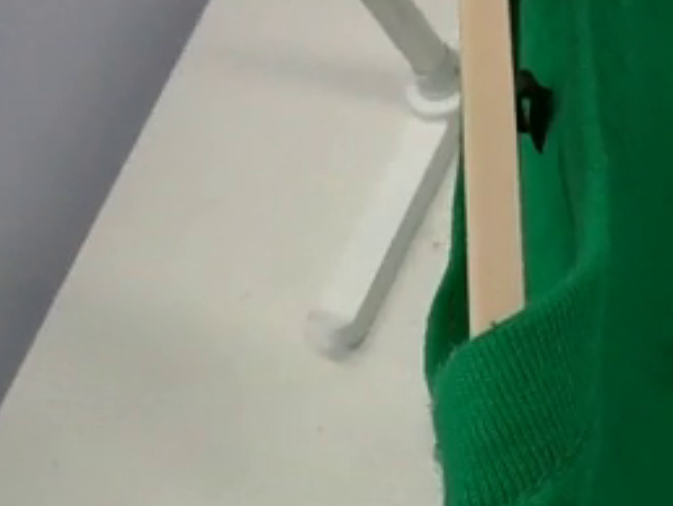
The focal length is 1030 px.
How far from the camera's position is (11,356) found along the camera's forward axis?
86.1cm

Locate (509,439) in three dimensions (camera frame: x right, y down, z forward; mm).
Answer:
(19, 20, 109)

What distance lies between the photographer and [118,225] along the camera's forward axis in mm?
822

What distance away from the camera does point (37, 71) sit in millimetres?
840

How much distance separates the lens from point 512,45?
14.0 centimetres

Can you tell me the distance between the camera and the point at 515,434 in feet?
0.357

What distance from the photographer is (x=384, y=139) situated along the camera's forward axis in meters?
0.711

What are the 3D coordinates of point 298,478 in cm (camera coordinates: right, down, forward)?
(-2.3, 13.7, 62.8)

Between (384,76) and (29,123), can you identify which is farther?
(29,123)

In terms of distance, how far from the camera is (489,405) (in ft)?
0.360

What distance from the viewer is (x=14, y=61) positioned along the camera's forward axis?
82.4 centimetres

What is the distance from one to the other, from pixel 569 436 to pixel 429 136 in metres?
0.559

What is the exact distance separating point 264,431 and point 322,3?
0.332 m

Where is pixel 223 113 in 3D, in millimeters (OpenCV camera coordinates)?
(-81, -101, 812)

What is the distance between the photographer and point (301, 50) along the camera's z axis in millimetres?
795

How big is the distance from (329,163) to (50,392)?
0.266m

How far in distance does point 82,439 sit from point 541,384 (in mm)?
672

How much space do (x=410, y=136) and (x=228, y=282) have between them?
166 millimetres

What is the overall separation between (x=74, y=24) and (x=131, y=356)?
268 millimetres

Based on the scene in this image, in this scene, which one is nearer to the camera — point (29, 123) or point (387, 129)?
point (387, 129)
